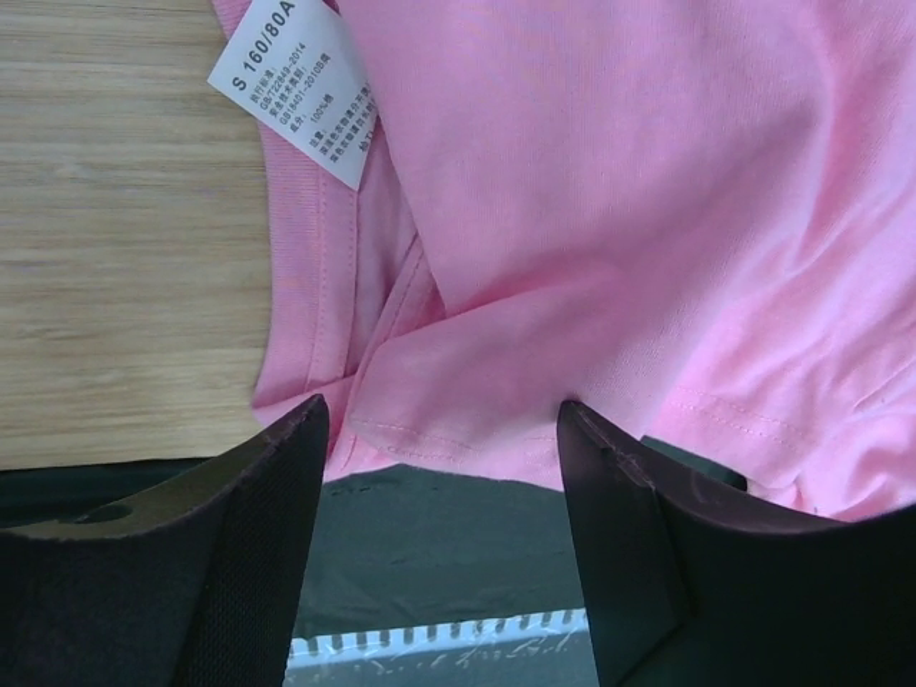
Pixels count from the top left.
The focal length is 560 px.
Please say whether the white size label at (x=288, y=65) lies to the right of the robot's hand. Reply YES or NO. -> NO
How far left/right must the TCP travel to sit in line with the pink cloth at (x=637, y=208), in inches? -> right by 1.9 inches
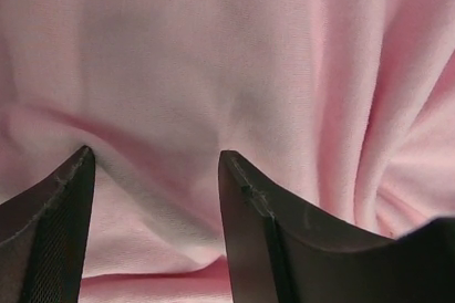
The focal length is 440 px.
Please say whether the pink cloth at (x=299, y=4) lies to the right of the robot's hand. Reply YES or NO. -> YES
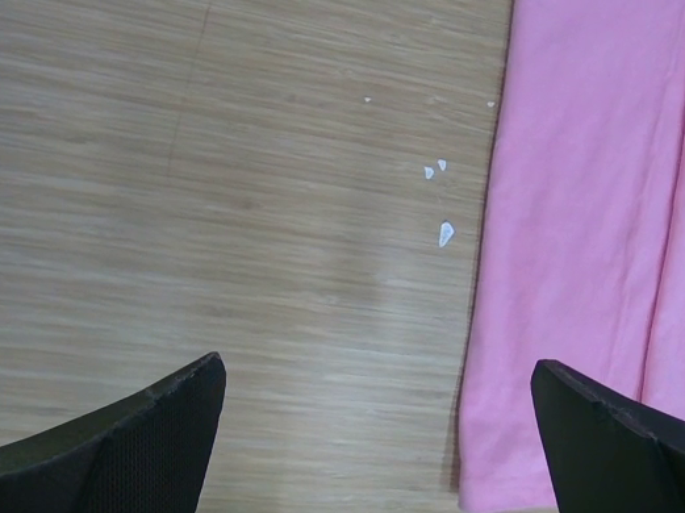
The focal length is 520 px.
Please say whether the small white scrap at (x=447, y=230) lies to the right of the robot's hand. Reply YES or NO. -> YES
